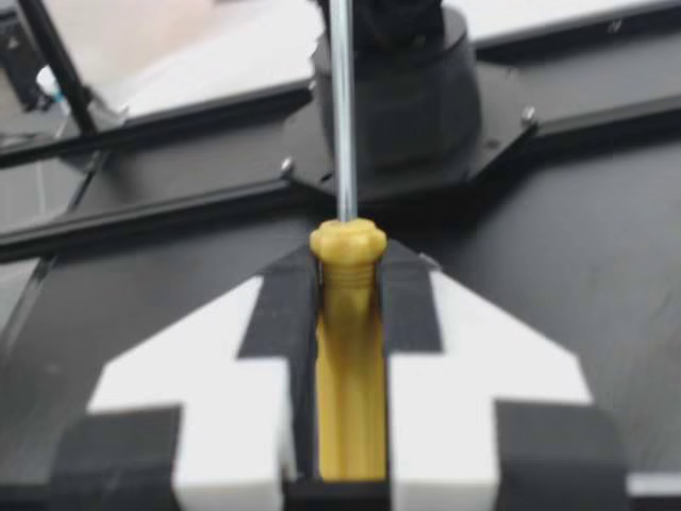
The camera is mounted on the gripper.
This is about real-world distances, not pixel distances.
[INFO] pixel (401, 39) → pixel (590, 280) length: 22 cm
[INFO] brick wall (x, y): brick wall not visible
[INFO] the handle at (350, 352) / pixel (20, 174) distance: 68 cm
